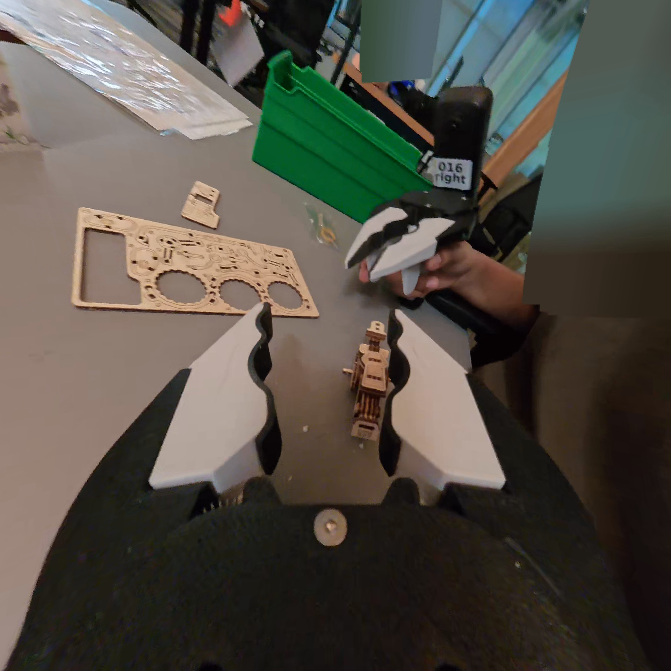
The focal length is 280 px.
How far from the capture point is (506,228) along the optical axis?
77.54 inches

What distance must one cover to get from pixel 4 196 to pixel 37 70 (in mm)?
198

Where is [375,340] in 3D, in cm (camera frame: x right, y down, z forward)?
(3.2, 0.4, 23.0)

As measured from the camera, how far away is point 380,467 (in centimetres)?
19.8

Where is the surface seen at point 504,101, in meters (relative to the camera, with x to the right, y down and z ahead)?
(2.861, -3.976, 4.777)

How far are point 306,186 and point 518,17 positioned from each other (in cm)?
699.3

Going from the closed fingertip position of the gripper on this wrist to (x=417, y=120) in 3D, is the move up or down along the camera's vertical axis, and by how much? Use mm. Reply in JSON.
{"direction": "up", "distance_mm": 1043}

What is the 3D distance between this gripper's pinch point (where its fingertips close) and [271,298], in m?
0.103

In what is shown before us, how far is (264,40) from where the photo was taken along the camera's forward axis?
7.810 feet

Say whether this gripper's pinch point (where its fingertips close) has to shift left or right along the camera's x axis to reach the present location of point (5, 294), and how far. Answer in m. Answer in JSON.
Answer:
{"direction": "left", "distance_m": 0.168}

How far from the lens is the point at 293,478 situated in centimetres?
16.3

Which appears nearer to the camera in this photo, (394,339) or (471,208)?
(394,339)

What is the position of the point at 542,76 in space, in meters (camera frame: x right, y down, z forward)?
(3.146, -3.938, 4.284)

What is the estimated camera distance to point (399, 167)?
1.249 feet

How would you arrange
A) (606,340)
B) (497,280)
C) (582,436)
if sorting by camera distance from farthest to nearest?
(497,280) > (606,340) > (582,436)

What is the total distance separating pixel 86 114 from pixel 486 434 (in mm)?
402

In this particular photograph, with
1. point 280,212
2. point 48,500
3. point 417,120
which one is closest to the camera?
point 48,500

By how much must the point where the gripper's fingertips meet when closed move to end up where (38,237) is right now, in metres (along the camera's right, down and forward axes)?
(-0.179, -0.044, 0.017)

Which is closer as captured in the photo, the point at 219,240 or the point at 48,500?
the point at 48,500

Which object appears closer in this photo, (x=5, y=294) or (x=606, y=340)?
(x=5, y=294)

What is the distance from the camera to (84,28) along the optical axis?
0.357m

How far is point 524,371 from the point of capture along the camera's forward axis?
28.1cm

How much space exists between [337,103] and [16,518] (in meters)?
0.616

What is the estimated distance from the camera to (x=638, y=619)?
0.136 metres

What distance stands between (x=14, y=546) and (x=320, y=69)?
14.717 feet

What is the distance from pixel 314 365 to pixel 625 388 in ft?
0.712

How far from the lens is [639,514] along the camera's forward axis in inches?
6.00
